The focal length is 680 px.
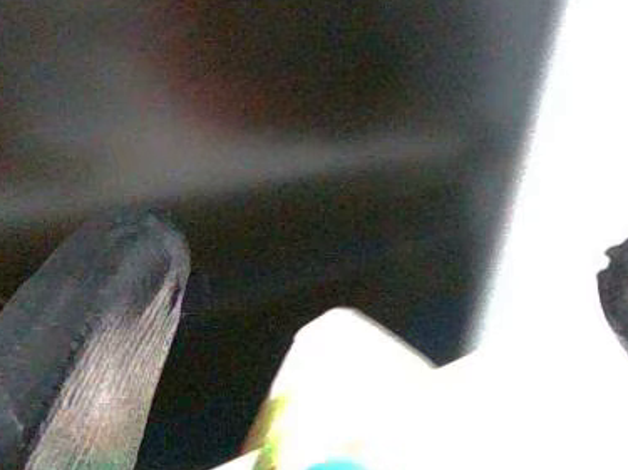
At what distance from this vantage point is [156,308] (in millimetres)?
92

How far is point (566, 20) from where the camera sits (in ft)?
1.64

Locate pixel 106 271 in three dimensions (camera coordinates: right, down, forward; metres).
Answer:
(-0.023, 0.004, 0.077)

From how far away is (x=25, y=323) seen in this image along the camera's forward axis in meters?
0.07

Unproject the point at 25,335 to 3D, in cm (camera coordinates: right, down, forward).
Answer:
(-2.7, 0.9, 6.7)

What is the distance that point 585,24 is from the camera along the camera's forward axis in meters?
0.56

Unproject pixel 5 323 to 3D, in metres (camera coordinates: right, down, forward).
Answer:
(-0.030, 0.009, 0.069)

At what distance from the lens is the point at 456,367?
349mm

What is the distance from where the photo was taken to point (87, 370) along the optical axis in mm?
70

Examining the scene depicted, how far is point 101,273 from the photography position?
7.6 centimetres

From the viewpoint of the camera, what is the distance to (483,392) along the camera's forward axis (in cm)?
33.3

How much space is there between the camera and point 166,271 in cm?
9.4
